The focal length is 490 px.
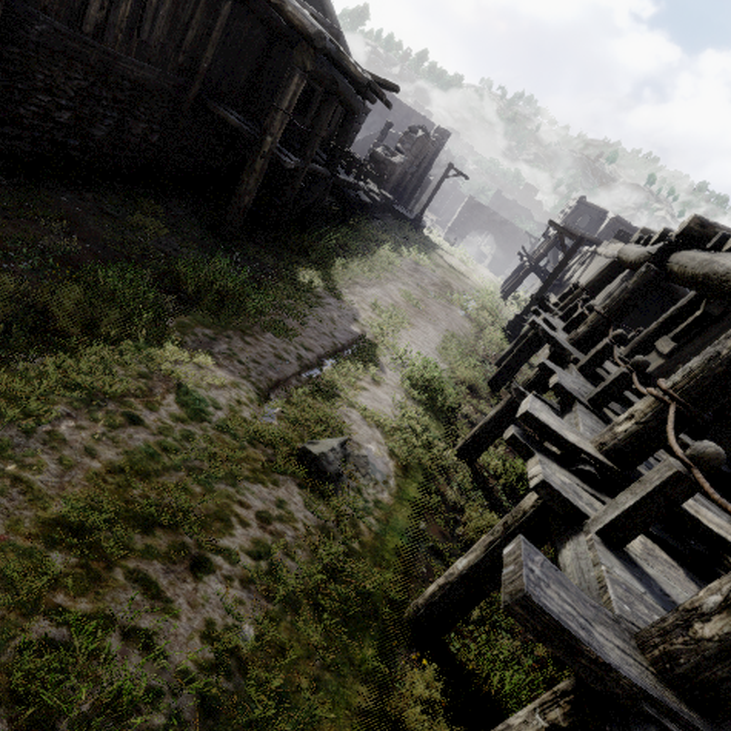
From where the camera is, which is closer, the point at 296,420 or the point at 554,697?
the point at 554,697

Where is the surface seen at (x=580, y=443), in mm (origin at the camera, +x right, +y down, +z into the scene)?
(1912, 694, 4254)

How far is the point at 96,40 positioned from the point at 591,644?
36.0ft

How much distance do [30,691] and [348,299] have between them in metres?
10.3

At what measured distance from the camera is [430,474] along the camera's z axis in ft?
27.2

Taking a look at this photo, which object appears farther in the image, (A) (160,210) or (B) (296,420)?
(A) (160,210)

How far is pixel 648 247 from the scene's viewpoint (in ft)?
29.1

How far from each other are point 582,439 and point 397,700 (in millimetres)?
2878

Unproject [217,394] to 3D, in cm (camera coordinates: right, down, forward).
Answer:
(-193, 39, 662)

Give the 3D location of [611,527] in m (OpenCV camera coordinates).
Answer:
(1.64, 1.07, 3.19)

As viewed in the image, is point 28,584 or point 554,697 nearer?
point 554,697

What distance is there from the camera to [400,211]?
1303 inches

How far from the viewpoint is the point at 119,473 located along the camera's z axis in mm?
4790

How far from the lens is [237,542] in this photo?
15.9 ft

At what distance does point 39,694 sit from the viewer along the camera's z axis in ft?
10.3

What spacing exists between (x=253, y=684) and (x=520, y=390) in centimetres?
399

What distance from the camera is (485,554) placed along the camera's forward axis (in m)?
4.87

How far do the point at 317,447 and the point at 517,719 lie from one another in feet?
13.6

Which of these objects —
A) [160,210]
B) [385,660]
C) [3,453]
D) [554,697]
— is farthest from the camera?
[160,210]

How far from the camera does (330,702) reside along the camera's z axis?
4.06 metres

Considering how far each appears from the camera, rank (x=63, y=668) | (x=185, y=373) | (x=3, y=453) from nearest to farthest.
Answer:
(x=63, y=668), (x=3, y=453), (x=185, y=373)

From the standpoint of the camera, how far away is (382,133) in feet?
107

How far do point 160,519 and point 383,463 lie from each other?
139 inches
